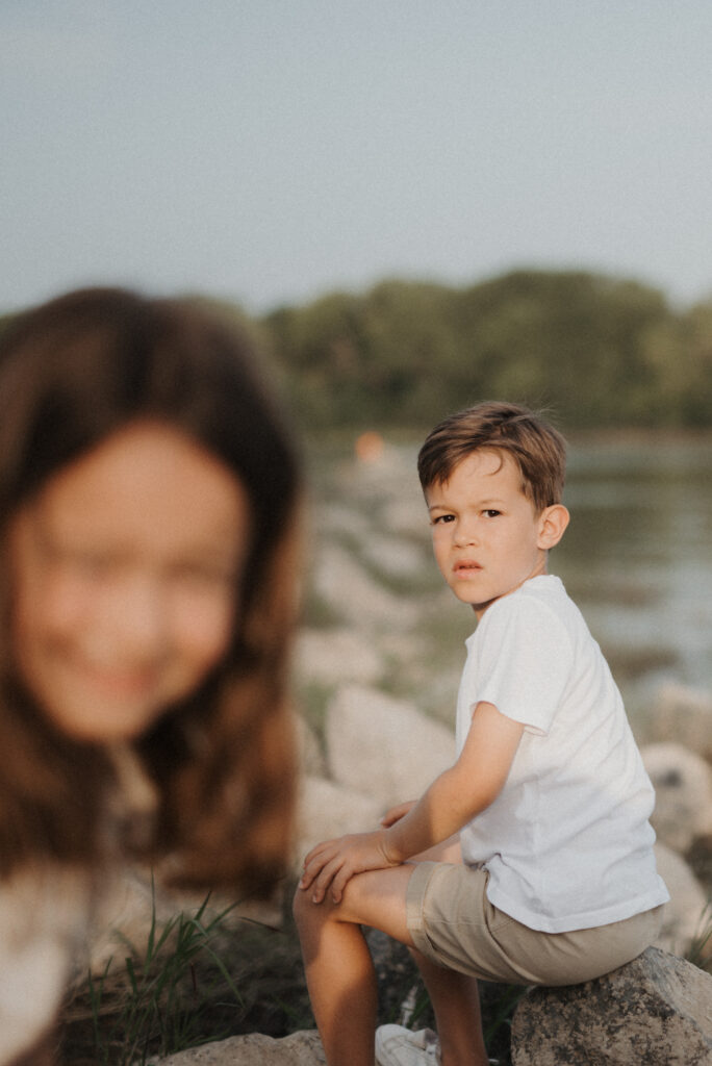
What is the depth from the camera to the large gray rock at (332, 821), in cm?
291.4
